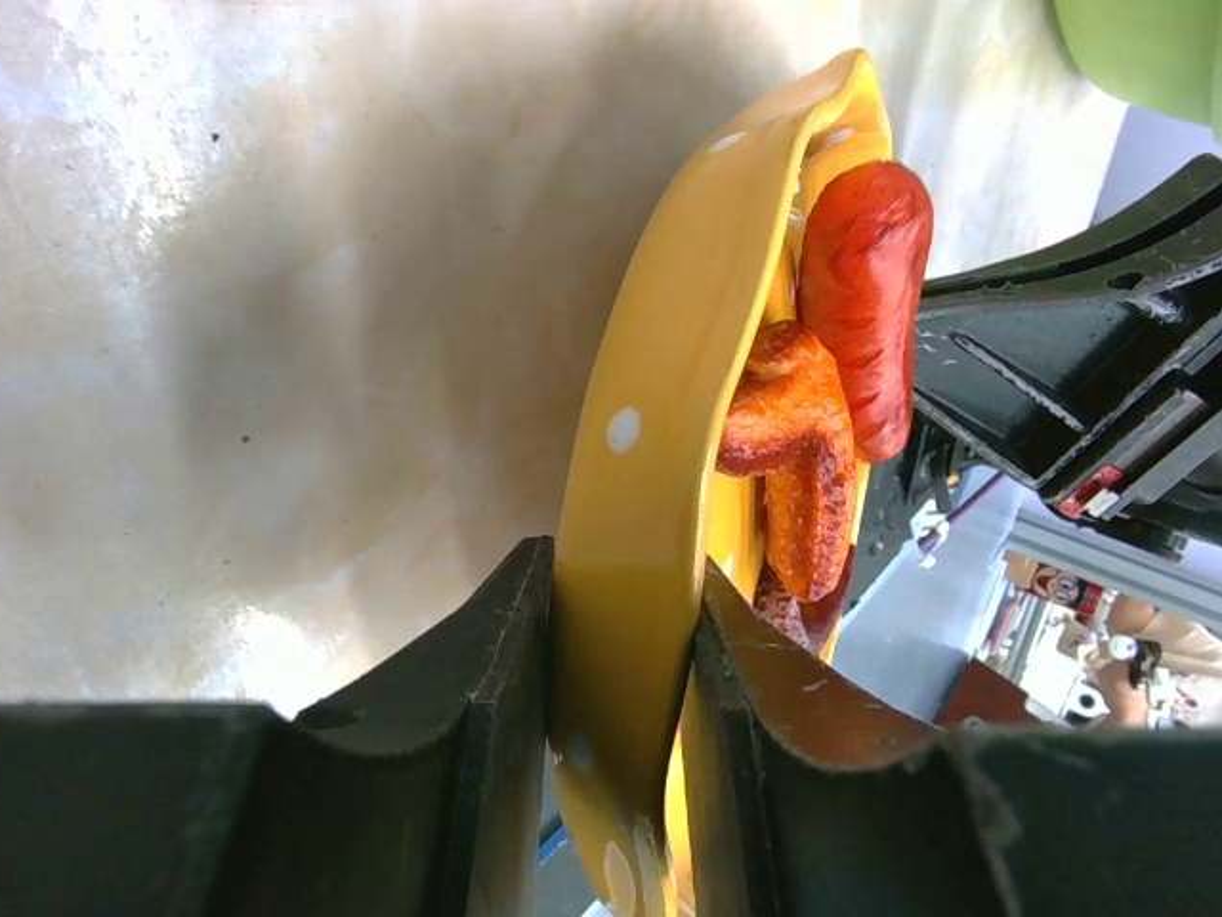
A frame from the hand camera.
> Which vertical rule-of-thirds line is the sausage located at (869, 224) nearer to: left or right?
right
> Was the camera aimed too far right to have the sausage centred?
no
